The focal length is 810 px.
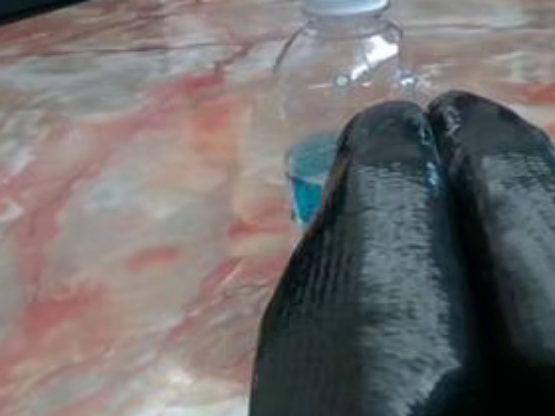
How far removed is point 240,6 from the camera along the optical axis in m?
0.844

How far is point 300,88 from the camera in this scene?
0.271 metres

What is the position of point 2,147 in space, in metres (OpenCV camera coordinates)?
(-0.177, -0.039, 0.531)

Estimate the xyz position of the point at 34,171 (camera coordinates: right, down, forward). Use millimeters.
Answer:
(-143, -22, 485)

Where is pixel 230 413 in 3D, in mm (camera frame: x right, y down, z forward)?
(-15, 69, 269)

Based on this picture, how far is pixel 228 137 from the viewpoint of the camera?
0.500m

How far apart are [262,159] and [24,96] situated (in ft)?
0.858

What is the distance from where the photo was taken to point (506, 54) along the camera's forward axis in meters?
0.597

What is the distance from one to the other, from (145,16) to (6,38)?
0.464 feet

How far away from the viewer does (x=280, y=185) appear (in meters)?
0.427

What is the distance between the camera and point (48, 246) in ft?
1.291

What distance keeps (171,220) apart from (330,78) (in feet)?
0.534

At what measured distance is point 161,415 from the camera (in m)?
0.273

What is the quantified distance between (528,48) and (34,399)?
468 millimetres

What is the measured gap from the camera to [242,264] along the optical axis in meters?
0.355

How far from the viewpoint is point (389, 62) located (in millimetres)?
267

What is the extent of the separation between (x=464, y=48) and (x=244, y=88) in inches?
7.17
